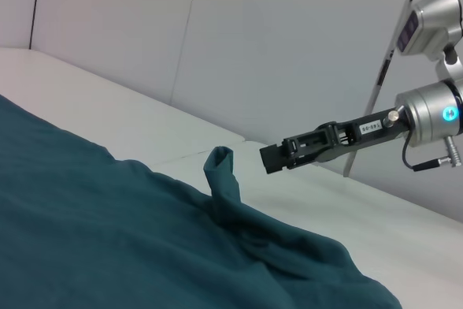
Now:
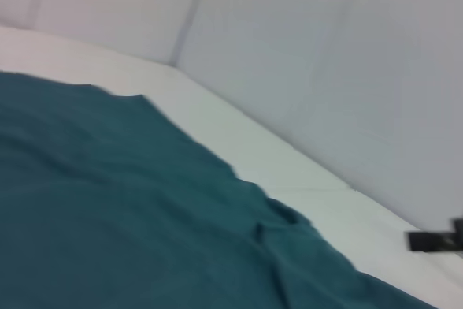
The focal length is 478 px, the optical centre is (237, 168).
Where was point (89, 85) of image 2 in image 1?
out of view
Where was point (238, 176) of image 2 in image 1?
[113, 158]
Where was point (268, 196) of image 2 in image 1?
[151, 171]
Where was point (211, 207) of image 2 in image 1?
[79, 202]
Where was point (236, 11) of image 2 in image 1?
out of view
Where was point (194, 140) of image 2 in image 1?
[58, 127]
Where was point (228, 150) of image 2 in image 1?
[102, 130]
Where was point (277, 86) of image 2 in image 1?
[148, 48]
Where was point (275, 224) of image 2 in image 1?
[159, 201]
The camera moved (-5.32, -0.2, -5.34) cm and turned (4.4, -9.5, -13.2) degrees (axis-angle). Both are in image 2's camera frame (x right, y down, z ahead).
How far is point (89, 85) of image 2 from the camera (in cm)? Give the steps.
Same point in image 1: out of view, so can't triangulate
Depth by eye: about 75.2 cm
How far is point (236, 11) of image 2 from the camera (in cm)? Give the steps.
Same point in image 1: out of view, so can't triangulate
Depth by eye: about 111.2 cm
